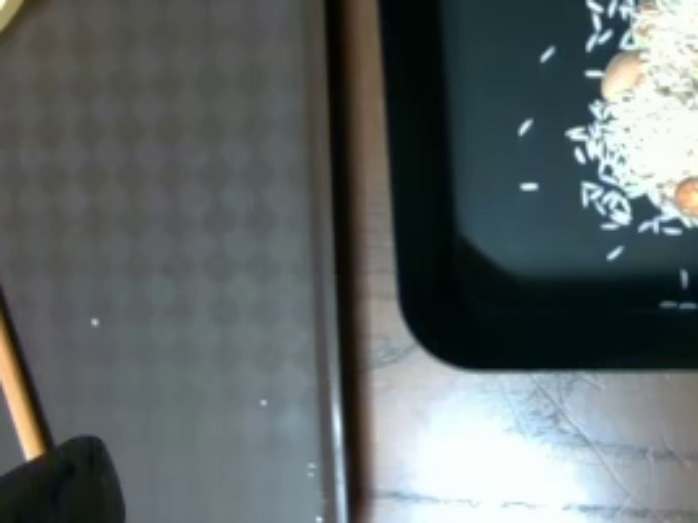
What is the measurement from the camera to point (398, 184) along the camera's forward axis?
0.280 meters

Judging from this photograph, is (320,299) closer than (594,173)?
No

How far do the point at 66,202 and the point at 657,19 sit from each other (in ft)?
0.782

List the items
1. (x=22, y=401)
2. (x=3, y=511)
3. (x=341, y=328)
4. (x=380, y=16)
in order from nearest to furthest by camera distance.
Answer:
(x=3, y=511) → (x=380, y=16) → (x=341, y=328) → (x=22, y=401)

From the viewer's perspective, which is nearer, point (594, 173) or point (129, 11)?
point (594, 173)

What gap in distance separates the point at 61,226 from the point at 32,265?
22mm

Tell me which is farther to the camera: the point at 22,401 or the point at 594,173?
the point at 22,401

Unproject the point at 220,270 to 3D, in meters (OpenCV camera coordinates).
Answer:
(-0.047, 0.003, 0.342)

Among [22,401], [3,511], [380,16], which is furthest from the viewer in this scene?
[22,401]

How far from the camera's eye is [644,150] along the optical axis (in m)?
0.273

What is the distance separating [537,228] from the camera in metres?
0.294

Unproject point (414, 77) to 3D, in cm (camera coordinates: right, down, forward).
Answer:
(2.3, -6.3, 28.7)

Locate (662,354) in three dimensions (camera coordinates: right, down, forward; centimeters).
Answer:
(10.4, 3.1, 27.2)

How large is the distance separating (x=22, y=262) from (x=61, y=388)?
53 mm

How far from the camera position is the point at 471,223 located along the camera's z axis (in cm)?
30.3

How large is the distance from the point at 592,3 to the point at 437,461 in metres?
0.178

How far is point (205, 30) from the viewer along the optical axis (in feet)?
1.069

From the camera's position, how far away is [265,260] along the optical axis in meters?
0.334

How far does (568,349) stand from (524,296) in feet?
0.086

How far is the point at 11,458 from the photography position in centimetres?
39.3

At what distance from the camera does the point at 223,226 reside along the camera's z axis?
0.338 m

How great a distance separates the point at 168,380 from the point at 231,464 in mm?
41

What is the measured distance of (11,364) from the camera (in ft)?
1.262
